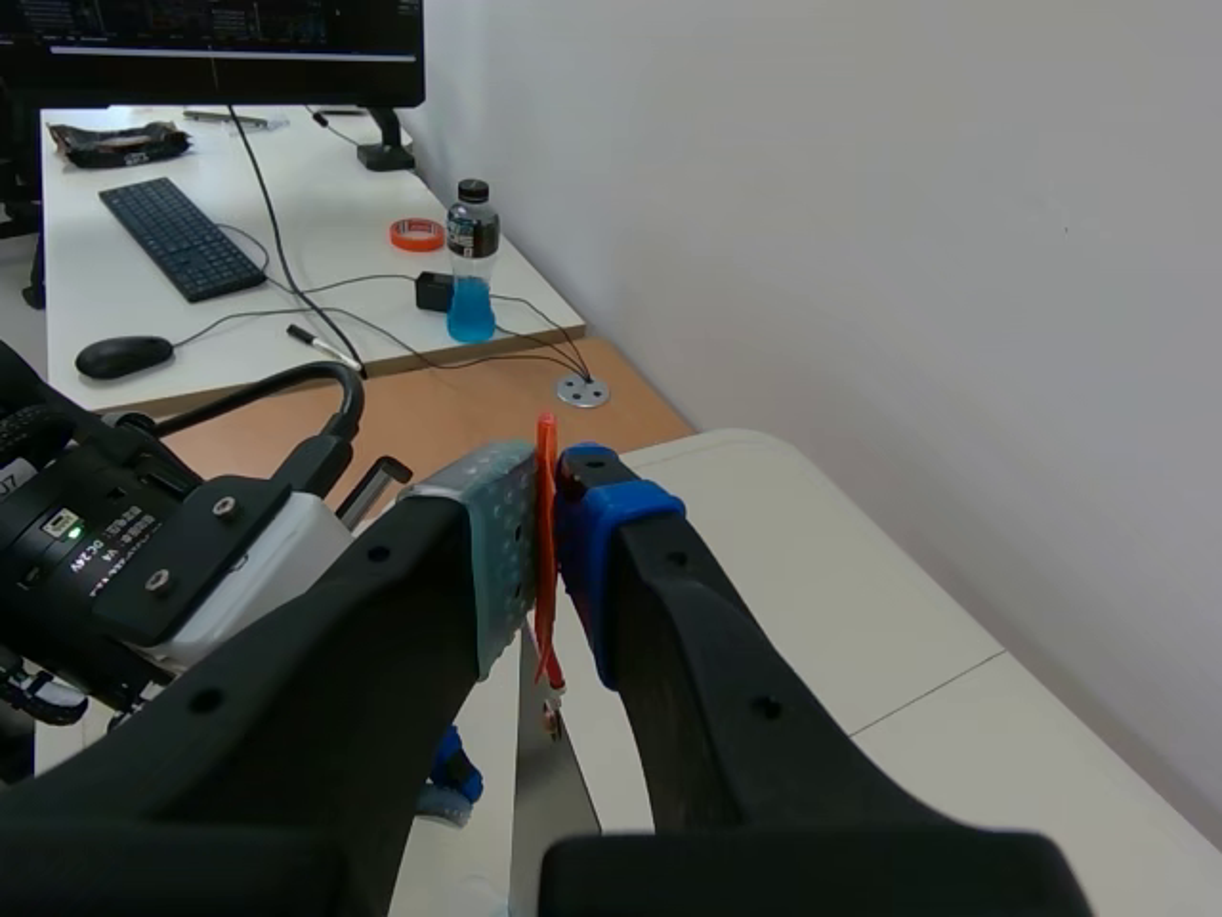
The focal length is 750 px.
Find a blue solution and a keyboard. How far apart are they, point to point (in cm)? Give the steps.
Blue solution: pixel (468, 319), depth ≈ 105.9 cm
Keyboard: pixel (184, 243), depth ≈ 113.8 cm
Gap in the image plane ≈ 47.6 cm
Depth gap = 113.8 - 105.9 = 7.9 cm
Straight-line distance = √(gap in the image plane² + depth gap²) = √(47.6² + 7.9²) = 48.3 cm
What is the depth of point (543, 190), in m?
1.20
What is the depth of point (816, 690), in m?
0.47
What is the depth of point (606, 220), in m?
1.06
